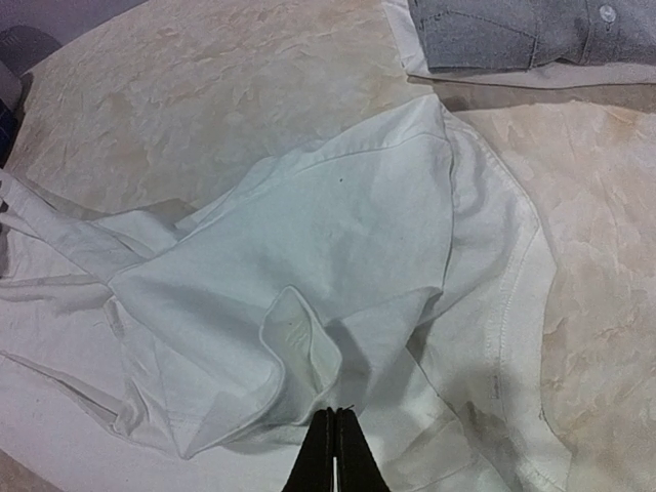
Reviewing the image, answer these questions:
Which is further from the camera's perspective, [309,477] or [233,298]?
[233,298]

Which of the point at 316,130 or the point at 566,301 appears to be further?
the point at 316,130

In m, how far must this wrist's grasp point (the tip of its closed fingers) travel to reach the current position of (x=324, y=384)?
0.060

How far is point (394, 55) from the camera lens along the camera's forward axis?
243 millimetres

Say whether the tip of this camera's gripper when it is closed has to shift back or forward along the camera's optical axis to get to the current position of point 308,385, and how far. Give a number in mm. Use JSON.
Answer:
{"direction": "forward", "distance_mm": 61}

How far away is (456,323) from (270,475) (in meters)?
0.138

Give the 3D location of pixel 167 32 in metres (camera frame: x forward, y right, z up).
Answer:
(0.322, -0.187, 0.245)

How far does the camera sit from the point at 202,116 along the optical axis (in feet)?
0.857

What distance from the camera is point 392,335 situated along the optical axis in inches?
6.37

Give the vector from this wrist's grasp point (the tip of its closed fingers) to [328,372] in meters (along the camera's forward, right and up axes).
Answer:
(0.060, -0.002, -0.006)

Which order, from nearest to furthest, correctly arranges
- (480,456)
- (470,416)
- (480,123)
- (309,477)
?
(309,477)
(480,456)
(470,416)
(480,123)

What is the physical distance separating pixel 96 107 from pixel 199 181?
20.7 cm

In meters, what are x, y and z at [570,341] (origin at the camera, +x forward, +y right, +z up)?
(0.161, 0.137, -0.055)

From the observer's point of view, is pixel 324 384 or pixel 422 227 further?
pixel 422 227

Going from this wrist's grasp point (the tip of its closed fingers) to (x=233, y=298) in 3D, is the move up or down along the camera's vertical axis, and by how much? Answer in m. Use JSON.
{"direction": "up", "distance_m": 0.024}

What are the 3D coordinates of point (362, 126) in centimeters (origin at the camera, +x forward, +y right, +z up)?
(21.0, 2.0, 7.4)

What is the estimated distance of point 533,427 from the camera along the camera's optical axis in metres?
0.147

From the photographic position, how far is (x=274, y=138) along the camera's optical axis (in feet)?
0.782

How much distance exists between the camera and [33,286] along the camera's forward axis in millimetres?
249

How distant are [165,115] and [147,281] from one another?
0.545ft

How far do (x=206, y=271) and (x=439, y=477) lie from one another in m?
0.163

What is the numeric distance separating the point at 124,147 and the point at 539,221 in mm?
331

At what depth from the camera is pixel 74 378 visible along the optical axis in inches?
8.36

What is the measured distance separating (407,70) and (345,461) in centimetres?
24.4

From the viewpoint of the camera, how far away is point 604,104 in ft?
0.646

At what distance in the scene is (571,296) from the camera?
0.169 m

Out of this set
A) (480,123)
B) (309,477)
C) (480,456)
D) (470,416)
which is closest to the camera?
(309,477)
